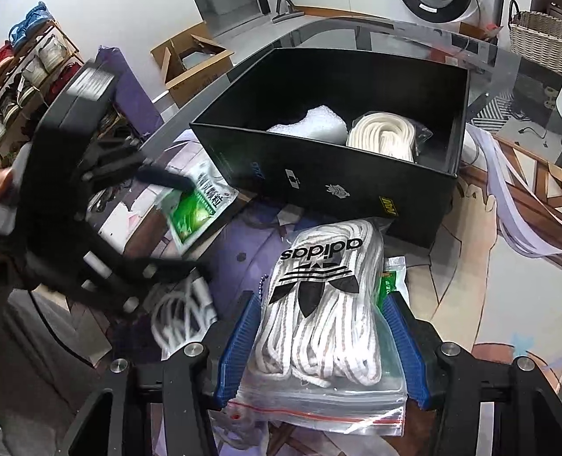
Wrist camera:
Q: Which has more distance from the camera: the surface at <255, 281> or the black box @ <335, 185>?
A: the surface at <255, 281>
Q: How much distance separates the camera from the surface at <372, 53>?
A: 170 mm
